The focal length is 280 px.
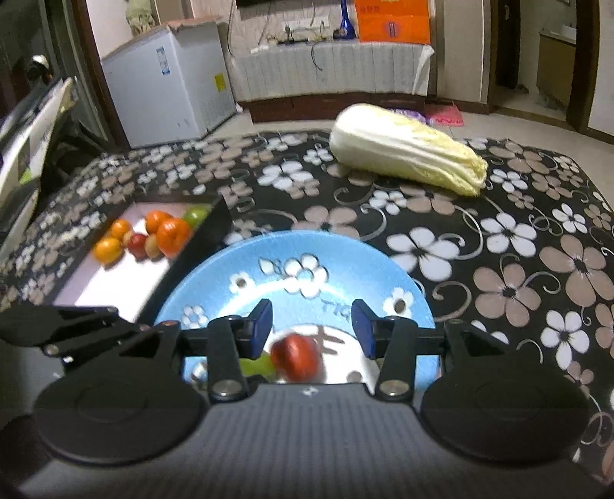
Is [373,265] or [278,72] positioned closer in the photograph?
[373,265]

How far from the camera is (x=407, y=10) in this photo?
1.095 m

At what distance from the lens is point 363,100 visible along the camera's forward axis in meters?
1.559

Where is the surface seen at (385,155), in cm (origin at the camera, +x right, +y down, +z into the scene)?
(8.8, -9.6, 32.4)

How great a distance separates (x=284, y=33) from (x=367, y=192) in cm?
199.1

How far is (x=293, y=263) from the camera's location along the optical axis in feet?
0.823

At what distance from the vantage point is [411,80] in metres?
1.386

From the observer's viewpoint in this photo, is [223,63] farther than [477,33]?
Yes

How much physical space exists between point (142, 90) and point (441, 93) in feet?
7.010

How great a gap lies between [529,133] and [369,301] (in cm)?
206.8

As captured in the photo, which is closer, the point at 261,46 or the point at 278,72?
the point at 278,72

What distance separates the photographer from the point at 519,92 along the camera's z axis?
2.172 meters

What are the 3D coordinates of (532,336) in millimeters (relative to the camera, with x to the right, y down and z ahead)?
(183, 83, 173)

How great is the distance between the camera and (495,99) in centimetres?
186.0

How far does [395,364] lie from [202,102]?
2.079 m

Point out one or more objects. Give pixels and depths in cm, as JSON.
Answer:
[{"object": "red fruit", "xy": [295, 357], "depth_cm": 16.2}, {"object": "flower-patterned cloth", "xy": [499, 238], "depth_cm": 25.5}, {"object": "white chest freezer", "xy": [168, 88], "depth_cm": 154.7}]

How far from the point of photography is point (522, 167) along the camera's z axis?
0.346m

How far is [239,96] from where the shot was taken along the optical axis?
2111 millimetres
